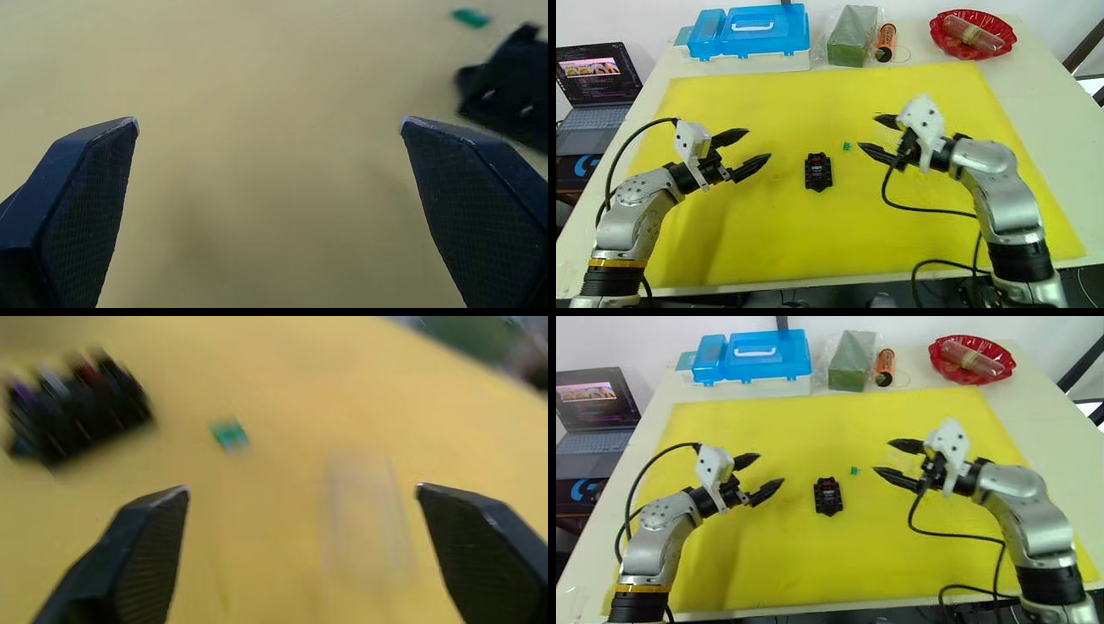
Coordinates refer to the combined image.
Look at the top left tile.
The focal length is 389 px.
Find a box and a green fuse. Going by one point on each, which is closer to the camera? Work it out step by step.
Box: at (506, 93), depth ≈ 16.1 cm
Green fuse: at (470, 16), depth ≈ 23.8 cm
Comparison: 16.1 < 23.8
Closer: box
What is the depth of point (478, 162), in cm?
7.1
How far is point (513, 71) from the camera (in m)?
0.159
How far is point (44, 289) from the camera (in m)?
0.059
